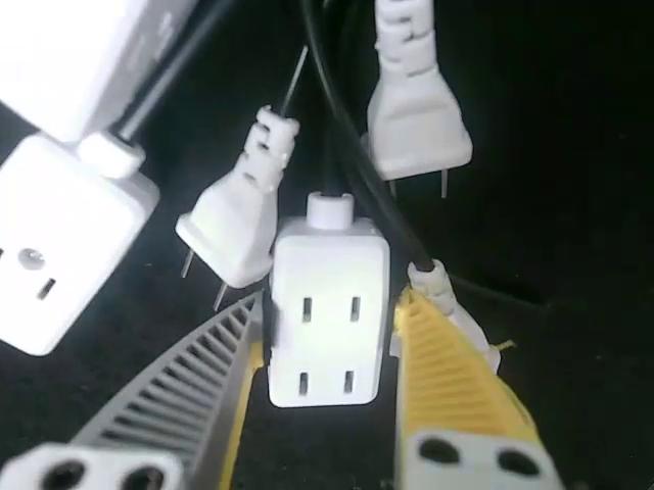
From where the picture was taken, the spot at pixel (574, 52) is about 4.3in away.
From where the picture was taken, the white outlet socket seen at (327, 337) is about 4.8in away.
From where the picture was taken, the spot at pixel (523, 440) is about 3.0in away.
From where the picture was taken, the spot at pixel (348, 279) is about 4.6in away.
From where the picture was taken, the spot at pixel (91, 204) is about 4.2in away.
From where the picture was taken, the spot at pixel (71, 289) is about 4.6in away.
